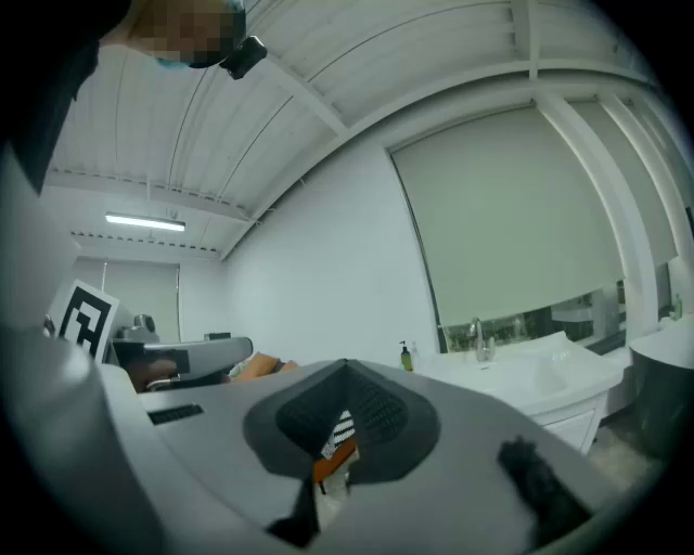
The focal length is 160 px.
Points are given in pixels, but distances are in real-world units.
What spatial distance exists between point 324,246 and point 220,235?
258.4cm

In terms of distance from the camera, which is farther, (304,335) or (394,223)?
(304,335)

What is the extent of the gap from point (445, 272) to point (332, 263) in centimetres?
88.3

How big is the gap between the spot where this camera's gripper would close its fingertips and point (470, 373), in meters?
0.902

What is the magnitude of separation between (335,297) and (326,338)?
381mm

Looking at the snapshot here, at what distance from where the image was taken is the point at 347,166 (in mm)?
1369

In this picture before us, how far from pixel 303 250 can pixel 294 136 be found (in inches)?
46.53

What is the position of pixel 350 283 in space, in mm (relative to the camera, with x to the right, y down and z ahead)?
(0, 43, 1263)

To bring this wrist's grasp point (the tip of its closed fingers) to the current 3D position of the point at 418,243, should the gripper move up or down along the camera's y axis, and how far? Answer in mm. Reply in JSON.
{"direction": "up", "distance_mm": 296}

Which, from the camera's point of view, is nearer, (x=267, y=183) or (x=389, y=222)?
(x=389, y=222)

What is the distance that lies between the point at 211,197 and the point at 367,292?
2.386 metres

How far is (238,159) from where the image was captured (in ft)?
4.342

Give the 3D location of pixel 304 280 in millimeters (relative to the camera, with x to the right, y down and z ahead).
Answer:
(-461, 22, 1579)

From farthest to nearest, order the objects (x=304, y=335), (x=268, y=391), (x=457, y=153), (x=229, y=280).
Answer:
(x=229, y=280) → (x=304, y=335) → (x=457, y=153) → (x=268, y=391)

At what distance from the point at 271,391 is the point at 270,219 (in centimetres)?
246.2

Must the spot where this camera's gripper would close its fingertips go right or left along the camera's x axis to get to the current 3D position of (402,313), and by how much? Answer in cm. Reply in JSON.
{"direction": "right", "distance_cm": 34.6}

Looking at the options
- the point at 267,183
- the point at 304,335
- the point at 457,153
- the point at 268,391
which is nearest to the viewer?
the point at 268,391

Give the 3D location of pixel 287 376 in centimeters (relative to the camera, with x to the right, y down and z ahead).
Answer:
(-3.5, 5.6, 8.0)

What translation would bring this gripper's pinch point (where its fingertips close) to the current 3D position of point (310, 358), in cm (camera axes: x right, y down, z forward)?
(-38.5, 73.4, 137.3)

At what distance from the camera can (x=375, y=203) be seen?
1.182 metres

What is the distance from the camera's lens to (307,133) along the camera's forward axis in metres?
1.266

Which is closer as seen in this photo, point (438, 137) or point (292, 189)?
point (438, 137)

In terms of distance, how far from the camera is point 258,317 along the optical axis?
6.945ft

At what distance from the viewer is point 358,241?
1249 mm

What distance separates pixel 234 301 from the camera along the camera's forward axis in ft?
9.013

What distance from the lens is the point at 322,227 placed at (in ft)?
4.858

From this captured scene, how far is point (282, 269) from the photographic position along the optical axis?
181.2 centimetres
